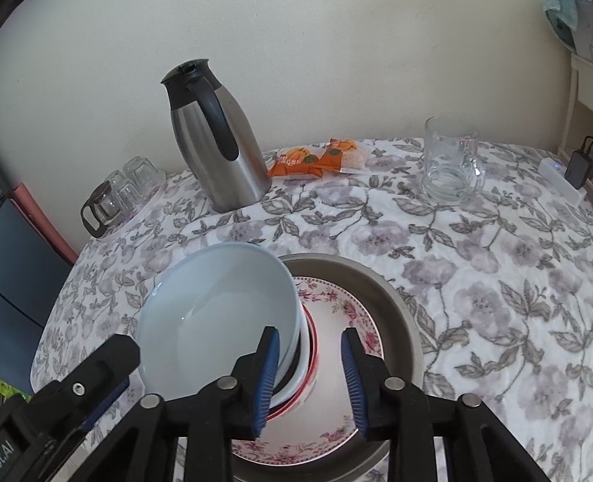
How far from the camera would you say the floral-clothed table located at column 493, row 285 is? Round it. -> Measured from the camera, the floral-clothed table located at column 493, row 285 is 24cm away.
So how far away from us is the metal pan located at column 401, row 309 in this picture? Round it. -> The camera is separated from the metal pan located at column 401, row 309 by 20cm.
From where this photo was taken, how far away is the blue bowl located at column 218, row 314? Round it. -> The camera depth at the blue bowl located at column 218, row 314 is 17cm.
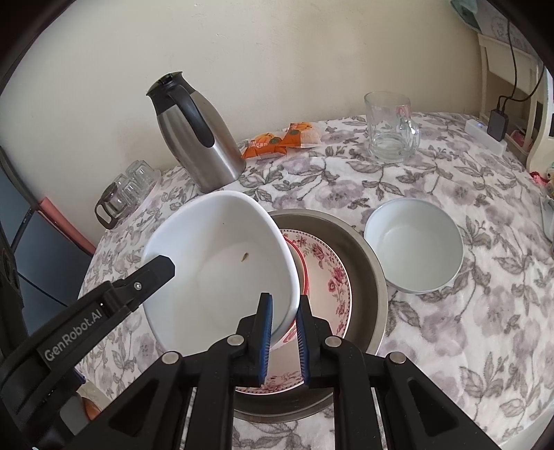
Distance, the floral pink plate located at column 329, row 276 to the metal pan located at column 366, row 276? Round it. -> The floral pink plate located at column 329, row 276 and the metal pan located at column 366, row 276 sit about 4cm from each other.
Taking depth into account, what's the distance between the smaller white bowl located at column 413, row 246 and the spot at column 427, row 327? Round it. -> The actual distance between the smaller white bowl located at column 413, row 246 and the spot at column 427, row 327 is close to 9cm.
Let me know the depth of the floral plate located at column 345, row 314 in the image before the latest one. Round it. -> The distance between the lens and the floral plate located at column 345, row 314 in the image before the latest one is 23cm.
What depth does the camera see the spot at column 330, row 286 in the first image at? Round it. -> From where the picture was taken, the spot at column 330, row 286 in the first image is about 24cm away.
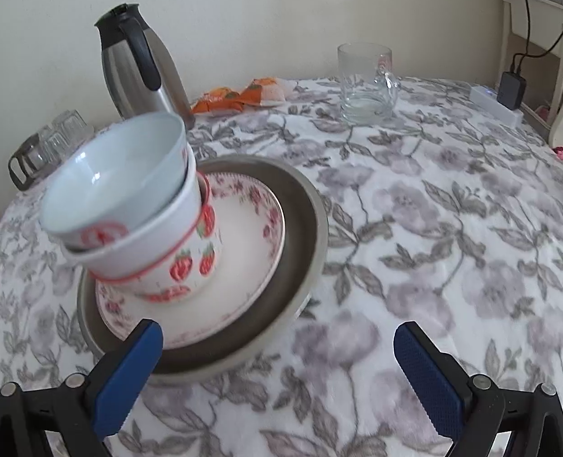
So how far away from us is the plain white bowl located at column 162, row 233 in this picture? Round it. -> The plain white bowl located at column 162, row 233 sits 14cm from the camera.
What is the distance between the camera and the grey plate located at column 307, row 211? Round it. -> The grey plate located at column 307, row 211 is at a depth of 21cm.
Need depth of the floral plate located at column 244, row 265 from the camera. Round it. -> The image puts the floral plate located at column 244, row 265 at a depth of 22cm.
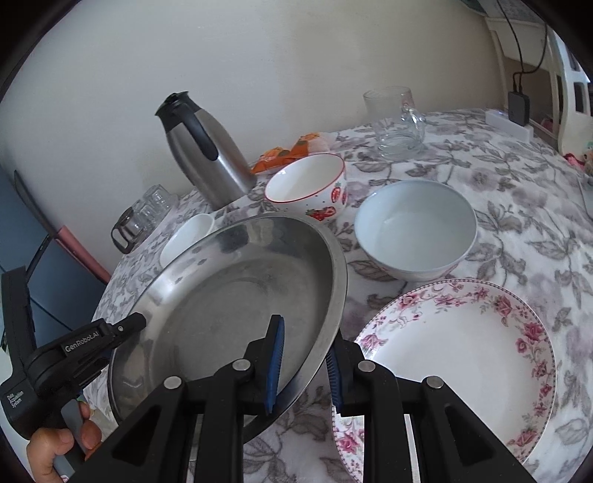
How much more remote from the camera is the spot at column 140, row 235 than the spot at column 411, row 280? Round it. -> The depth offset of the spot at column 140, row 235 relative to the spot at column 411, row 280 is 44cm.
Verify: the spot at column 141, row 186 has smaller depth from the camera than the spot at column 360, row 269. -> No
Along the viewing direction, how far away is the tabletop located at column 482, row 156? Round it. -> From where the picture was taken, the tabletop located at column 482, row 156 is about 25cm away.
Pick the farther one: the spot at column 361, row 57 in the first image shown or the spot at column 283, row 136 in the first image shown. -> Ranking the spot at column 361, row 57 in the first image shown and the spot at column 283, row 136 in the first image shown by depth, the farther comes out as the spot at column 283, row 136 in the first image shown.
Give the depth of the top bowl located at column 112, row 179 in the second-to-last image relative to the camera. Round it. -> Along the camera's viewing axis, the top bowl located at column 112, row 179 in the second-to-last image is 18cm out.
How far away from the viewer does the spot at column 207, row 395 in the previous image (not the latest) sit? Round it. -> From where the picture was taken, the spot at column 207, row 395 in the previous image (not the latest) is about 18cm away.
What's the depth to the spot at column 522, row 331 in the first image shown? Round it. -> Along the camera's viewing axis, the spot at column 522, row 331 in the first image shown is 19cm out.
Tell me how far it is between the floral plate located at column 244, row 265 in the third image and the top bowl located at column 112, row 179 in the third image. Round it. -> A string stretched from the floral plate located at column 244, row 265 in the third image to the top bowl located at column 112, row 179 in the third image would measure 13cm.
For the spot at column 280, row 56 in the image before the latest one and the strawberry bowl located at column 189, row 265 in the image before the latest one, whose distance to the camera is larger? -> As for the spot at column 280, row 56 in the image before the latest one and the strawberry bowl located at column 189, row 265 in the image before the latest one, the farther away is the spot at column 280, row 56 in the image before the latest one.
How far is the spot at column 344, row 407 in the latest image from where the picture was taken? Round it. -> The estimated depth of the spot at column 344, row 407 in the latest image from the camera is 6cm.
